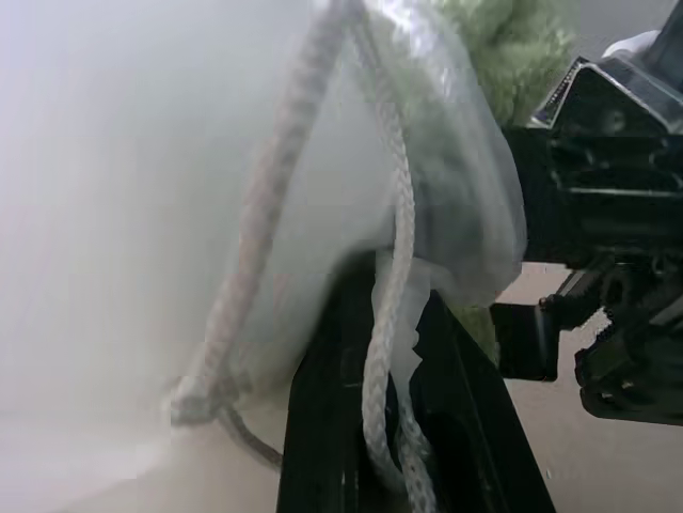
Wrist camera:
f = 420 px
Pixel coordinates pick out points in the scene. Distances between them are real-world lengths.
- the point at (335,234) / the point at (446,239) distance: 27 millimetres
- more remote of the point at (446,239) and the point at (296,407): the point at (446,239)
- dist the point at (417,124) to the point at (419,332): 38 millimetres
